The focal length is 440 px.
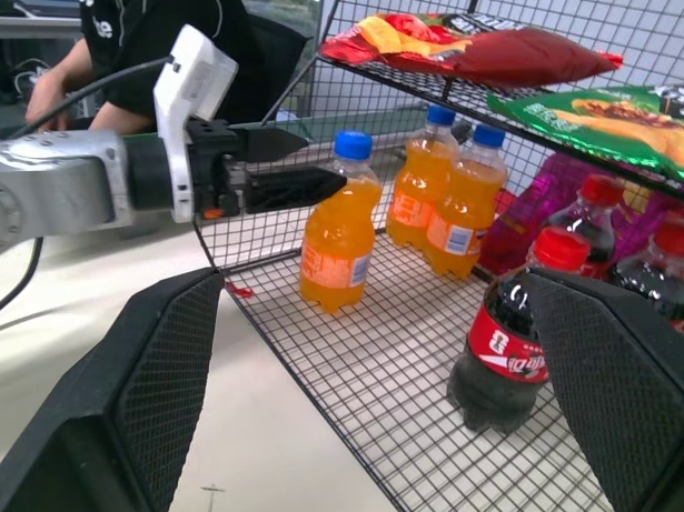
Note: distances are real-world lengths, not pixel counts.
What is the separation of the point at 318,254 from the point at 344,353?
0.09 metres

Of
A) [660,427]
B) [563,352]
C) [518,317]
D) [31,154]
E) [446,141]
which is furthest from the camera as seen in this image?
[446,141]

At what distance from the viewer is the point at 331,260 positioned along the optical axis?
37.1 cm

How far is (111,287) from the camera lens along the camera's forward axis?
38.7 cm

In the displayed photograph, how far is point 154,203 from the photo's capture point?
0.26m

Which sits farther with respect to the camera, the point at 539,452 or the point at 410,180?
the point at 410,180

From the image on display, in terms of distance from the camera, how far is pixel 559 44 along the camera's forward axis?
318 millimetres

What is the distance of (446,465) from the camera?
11.54 inches

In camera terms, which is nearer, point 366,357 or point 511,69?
point 511,69

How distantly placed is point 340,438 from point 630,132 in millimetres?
246

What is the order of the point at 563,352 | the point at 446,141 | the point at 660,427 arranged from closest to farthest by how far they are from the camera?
the point at 660,427
the point at 563,352
the point at 446,141

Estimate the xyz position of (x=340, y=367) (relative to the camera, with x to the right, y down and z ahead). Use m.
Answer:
(-0.001, 0.089, 0.351)

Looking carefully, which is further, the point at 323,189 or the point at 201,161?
the point at 323,189

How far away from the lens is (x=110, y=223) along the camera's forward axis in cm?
25.6

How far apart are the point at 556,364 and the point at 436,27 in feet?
1.02

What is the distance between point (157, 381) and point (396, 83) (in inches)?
10.61

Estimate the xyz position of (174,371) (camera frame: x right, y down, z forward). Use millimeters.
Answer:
(-28, 19, 72)

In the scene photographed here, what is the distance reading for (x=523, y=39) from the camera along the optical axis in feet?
1.04

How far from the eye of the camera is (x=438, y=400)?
33.9 centimetres

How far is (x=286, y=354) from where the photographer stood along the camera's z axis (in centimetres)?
35.3

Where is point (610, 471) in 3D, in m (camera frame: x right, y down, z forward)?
(0.044, 0.035, 0.072)

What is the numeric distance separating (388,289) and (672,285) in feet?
0.76

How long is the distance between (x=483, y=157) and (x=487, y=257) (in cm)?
12.0
